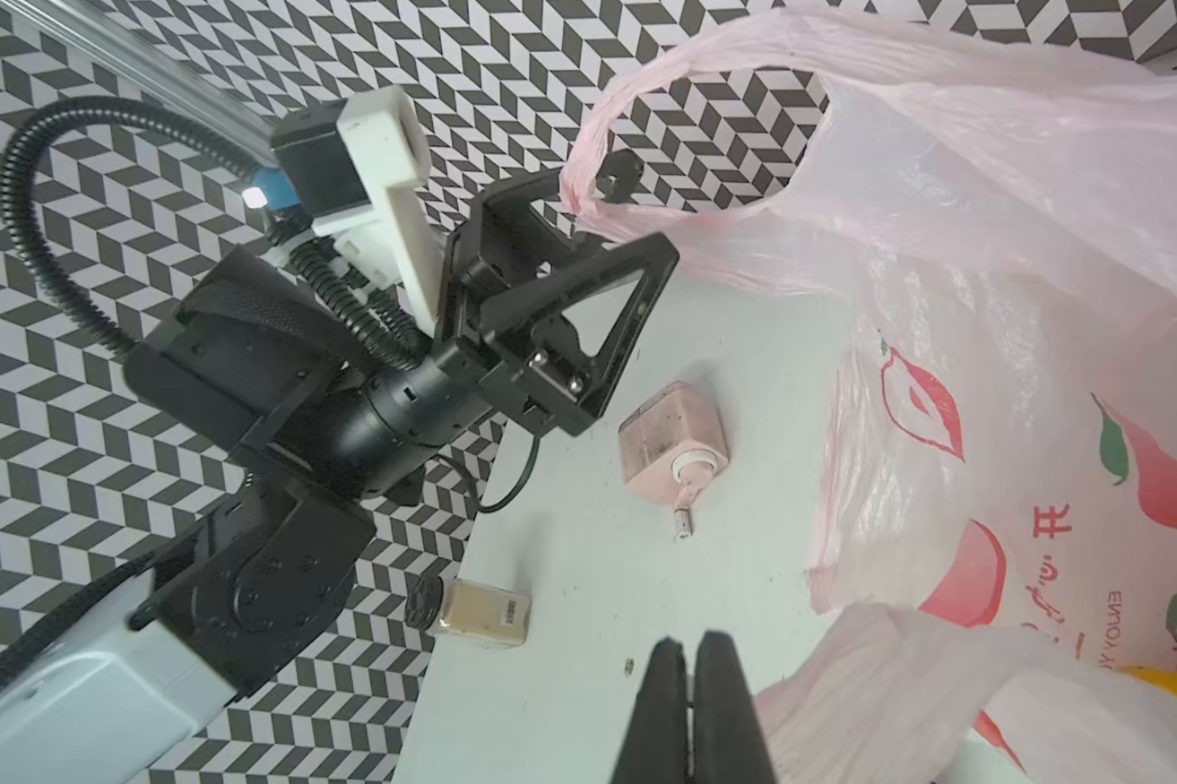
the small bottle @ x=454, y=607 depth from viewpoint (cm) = 50.9
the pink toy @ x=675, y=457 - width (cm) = 8.5
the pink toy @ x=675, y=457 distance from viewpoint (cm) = 45.4
